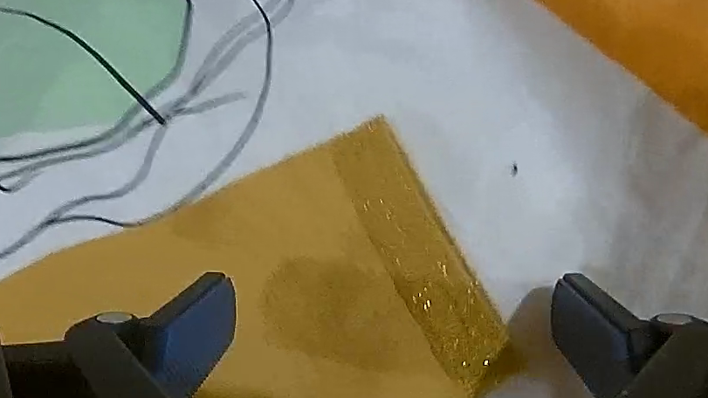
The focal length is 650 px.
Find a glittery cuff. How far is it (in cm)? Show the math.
Pixel: (423, 262)
Endpoints: (390, 275), (453, 239)
Span in the image = √((453 − 390)² + (275 − 239)²) = 73 px
Actual span ≈ 1.7 cm
Distance = focal length × actual span ÷ span in the image = 650 × 1.7 ÷ 73 = 15.1 cm
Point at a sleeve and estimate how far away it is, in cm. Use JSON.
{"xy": [300, 262], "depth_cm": 15.4}
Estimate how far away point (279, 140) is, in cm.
17.7
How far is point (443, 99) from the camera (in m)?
0.182
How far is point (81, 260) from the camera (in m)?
0.156
